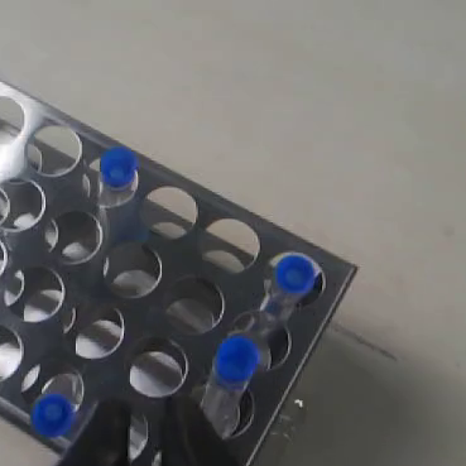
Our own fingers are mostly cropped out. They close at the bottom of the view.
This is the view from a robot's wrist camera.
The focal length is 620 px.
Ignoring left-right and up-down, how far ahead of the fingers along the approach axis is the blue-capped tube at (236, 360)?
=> about 5 cm
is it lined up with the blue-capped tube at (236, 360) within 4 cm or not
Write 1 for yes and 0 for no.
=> 1
